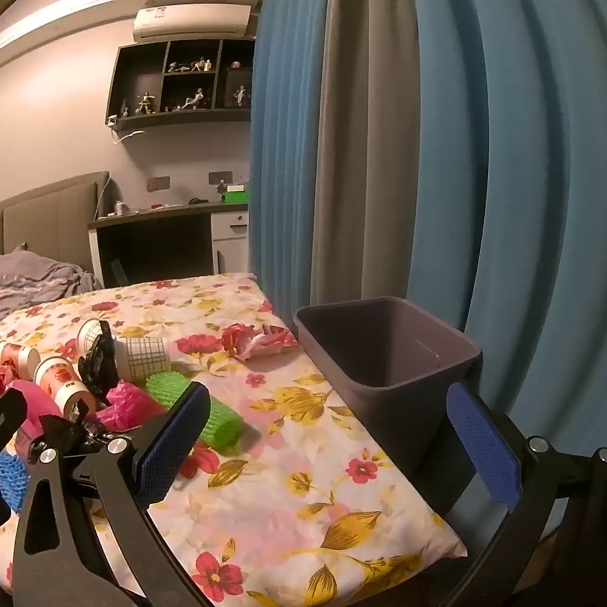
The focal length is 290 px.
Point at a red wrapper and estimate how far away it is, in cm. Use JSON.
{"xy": [246, 342], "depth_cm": 39.7}
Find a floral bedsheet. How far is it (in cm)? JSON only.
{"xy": [305, 515], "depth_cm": 19.6}
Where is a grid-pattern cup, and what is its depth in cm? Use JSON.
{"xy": [139, 357], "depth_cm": 31.3}
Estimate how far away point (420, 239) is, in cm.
48.9
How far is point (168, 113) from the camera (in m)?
1.294
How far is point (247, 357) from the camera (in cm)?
38.0
